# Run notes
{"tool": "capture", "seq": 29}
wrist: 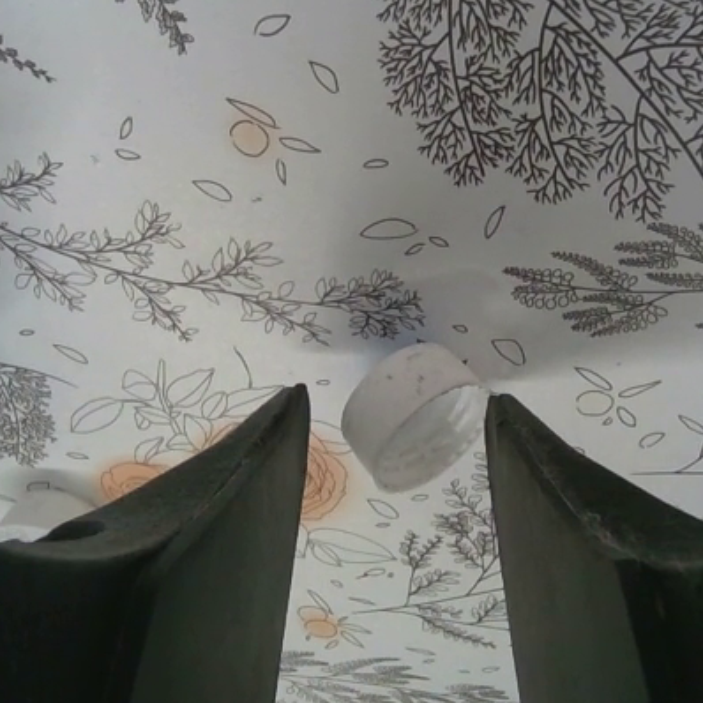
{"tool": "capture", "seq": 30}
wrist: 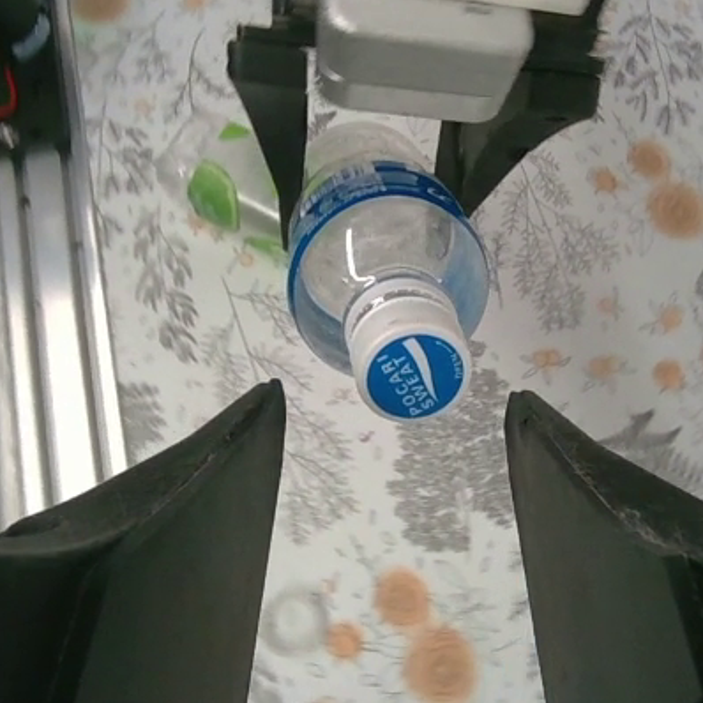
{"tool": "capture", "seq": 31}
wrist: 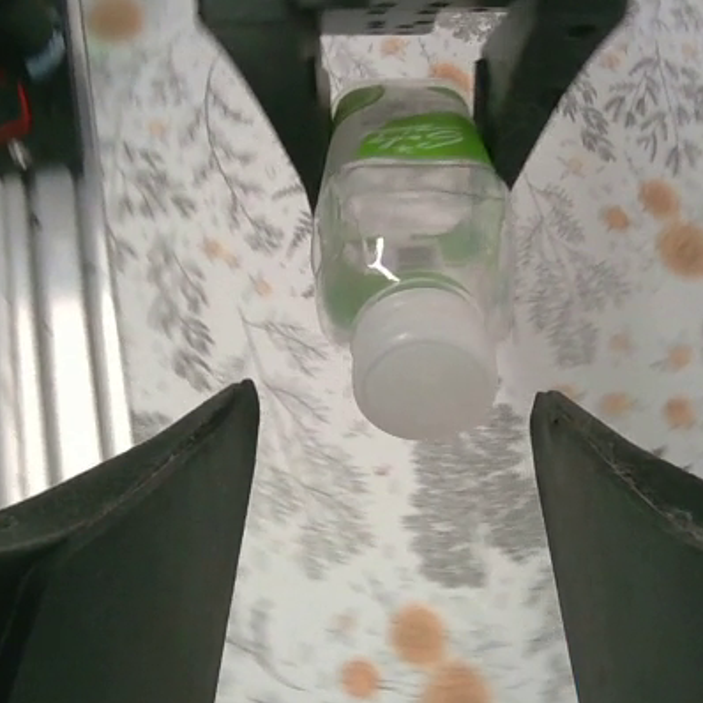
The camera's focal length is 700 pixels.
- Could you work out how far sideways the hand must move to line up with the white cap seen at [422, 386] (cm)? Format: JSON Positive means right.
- {"right_cm": 0.6}
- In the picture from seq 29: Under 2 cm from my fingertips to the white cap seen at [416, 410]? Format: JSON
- {"estimate": true}
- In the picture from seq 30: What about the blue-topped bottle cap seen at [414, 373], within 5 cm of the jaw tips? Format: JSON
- {"estimate": true}
